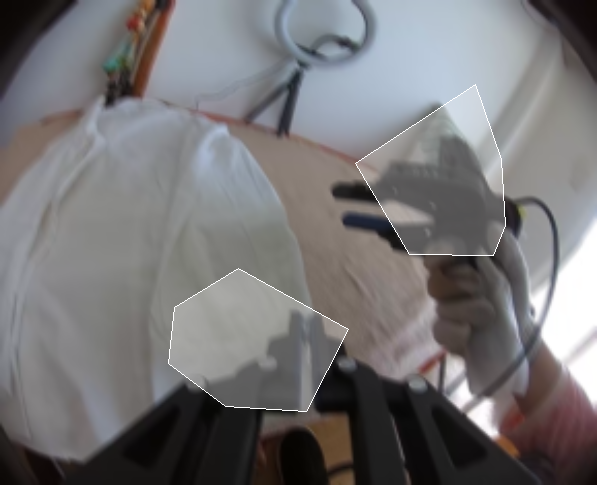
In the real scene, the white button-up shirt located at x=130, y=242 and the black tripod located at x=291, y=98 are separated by 50.1 cm, point to point.
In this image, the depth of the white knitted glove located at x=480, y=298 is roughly 13.5 cm.
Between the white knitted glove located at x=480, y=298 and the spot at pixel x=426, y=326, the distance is 14.4 cm.
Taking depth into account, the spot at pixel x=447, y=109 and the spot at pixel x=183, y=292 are 104.9 cm apart.
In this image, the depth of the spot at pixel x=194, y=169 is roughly 23.6 cm.
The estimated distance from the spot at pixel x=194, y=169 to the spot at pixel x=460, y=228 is 28.3 cm.
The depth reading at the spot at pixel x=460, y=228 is 16.0 cm.
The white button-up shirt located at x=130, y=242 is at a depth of 14.8 cm.
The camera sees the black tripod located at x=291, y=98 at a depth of 46.3 cm.
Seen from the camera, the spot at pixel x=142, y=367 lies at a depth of 10.3 cm.
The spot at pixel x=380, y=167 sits 82.5 cm from the camera.
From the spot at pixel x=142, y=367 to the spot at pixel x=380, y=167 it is 93.1 cm.
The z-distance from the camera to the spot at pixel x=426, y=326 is 26.3 cm.
